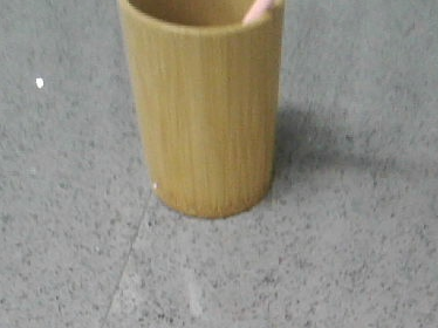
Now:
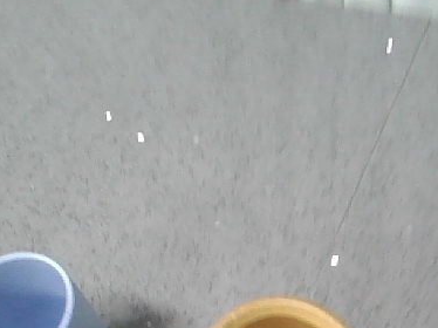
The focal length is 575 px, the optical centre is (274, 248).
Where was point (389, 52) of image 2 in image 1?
out of view
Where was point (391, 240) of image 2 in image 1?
hidden
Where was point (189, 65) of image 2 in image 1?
out of view
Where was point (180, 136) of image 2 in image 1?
out of view
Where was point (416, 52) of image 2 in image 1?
out of view
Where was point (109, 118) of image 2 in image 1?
out of view
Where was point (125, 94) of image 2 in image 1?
out of view
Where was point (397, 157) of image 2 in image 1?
out of view
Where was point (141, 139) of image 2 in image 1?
out of view
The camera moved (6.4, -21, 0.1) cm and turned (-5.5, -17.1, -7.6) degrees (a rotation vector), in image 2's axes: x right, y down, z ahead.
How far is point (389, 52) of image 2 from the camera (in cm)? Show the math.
Match in image 1: out of view, so can't triangulate
Estimated depth ≈ 54.9 cm
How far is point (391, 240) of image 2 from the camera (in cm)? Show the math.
Match in image 1: hidden, so can't triangulate
Estimated depth ≈ 44.1 cm
